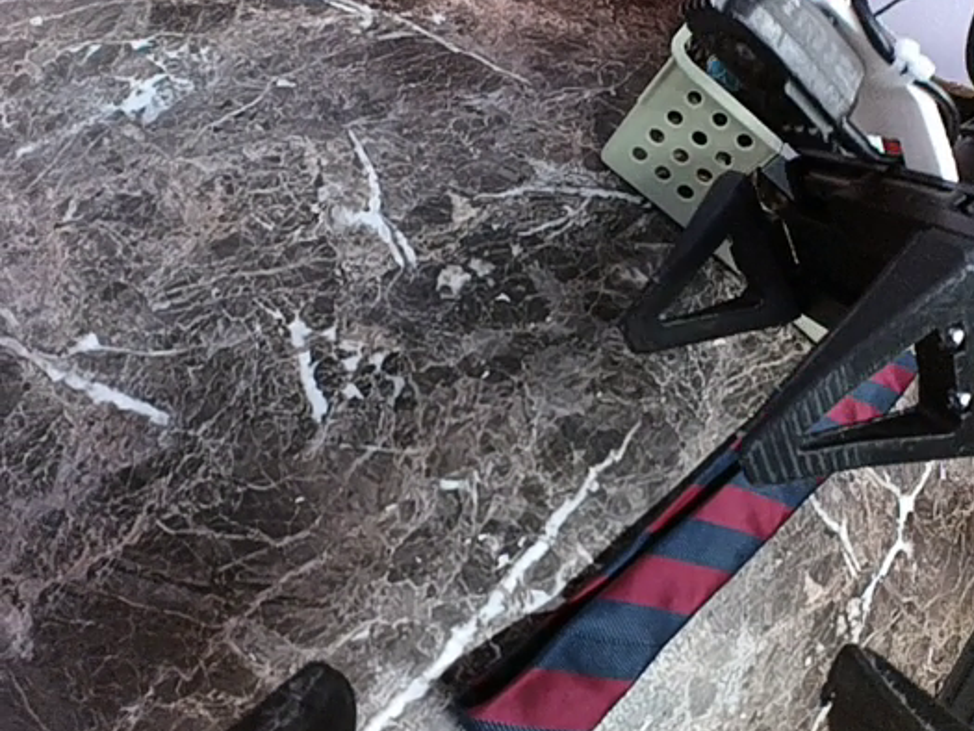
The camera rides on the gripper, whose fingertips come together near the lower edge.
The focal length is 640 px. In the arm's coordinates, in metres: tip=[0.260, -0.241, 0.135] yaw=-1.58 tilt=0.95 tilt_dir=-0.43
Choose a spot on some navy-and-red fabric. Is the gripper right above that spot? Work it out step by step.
Navy-and-red fabric: pixel (546, 700)
Where the gripper would land: (407, 658)
Offset right in the picture ~ 0.044 m
Offset up in the picture ~ -0.014 m
Picture right, in the arm's axes = (cos(yaw), sin(yaw)) = (cos(-1.58), sin(-1.58)) = (-0.009, -1.000)
Picture up, in the arm's axes = (-sin(yaw), cos(yaw)) = (1.000, -0.009)
Move = offset right * picture right + offset up * picture up = 0.044 * (-0.009, -1.000) + (-0.014) * (1.000, -0.009) = (-0.014, -0.044) m
New position = tip + move = (0.260, -0.241) + (-0.014, -0.044) = (0.246, -0.285) m
Distance to move = sqrt((-0.014)**2 + (-0.044)**2) = 0.046 m
Lined up (within 0.02 m)? 0.046 >= 0.02, so no
